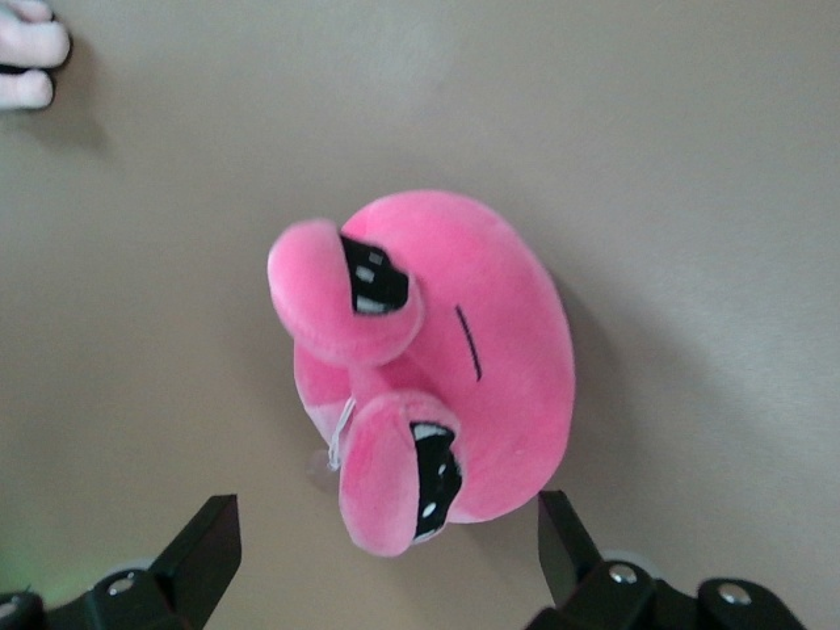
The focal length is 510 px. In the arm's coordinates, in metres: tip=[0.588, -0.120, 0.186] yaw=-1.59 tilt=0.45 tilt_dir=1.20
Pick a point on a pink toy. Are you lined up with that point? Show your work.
Pink toy: pixel (435, 362)
Going straight down, the gripper lands at: (399, 495)
Gap right in the image ≈ -0.002 m
Gap up in the image ≈ 0.042 m
Image right, in the arm's axes = (cos(yaw), sin(yaw)) = (cos(-1.59), sin(-1.59)) = (-0.019, -1.000)
Image up, in the arm's axes = (-sin(yaw), cos(yaw)) = (1.000, -0.019)
Move = gap right · image right + gap up · image up = -0.002 · (-0.019, -1.000) + 0.042 · (1.000, -0.019) = (0.042, 0.001) m
New position = tip + move = (0.588, -0.120) + (0.042, 0.001) = (0.630, -0.119) m
Length of the move = √(0.042² + 0.001²) = 0.042 m
Lined up (within 0.02 m)? 0.042 ≥ 0.02, so no
